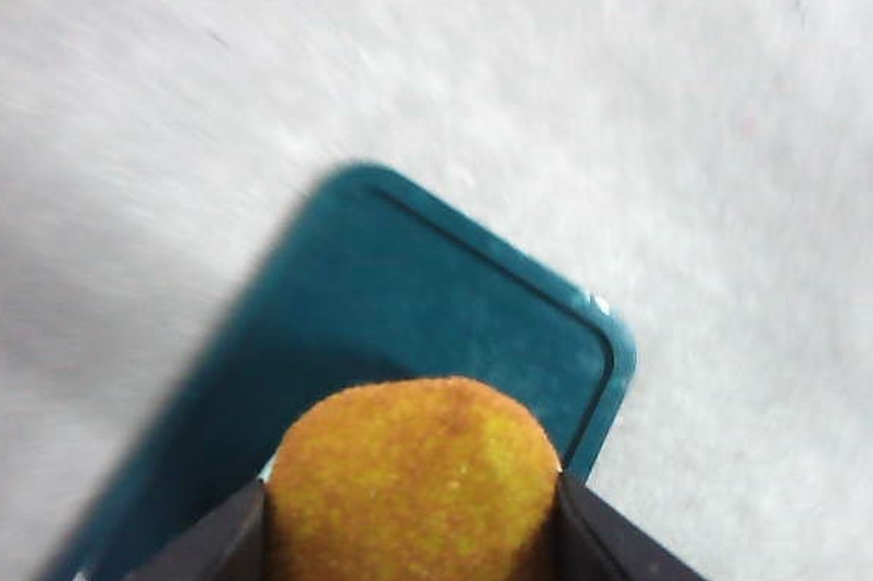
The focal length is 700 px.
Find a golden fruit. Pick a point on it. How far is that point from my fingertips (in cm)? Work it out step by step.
Where the fingertips would meet: pixel (418, 497), depth ≈ 12.3 cm
Golden fruit: pixel (411, 530), depth ≈ 10.3 cm
Forward = object depth - fingertip depth = 10.3 - 12.3 = -2.0 cm
Right of the fingertips ≈ -0.1 cm
Down from the fingertips ≈ 0.0 cm
Distance = sqrt(forward^2 + right^2 + down^2) = sqrt((-2.0)^2 + (-0.1)^2 + 0.0^2) = 2.0 cm
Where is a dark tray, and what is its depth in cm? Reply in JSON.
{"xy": [417, 297], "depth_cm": 31.1}
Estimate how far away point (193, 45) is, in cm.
31.7
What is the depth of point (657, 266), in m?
0.345
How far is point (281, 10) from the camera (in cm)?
33.2
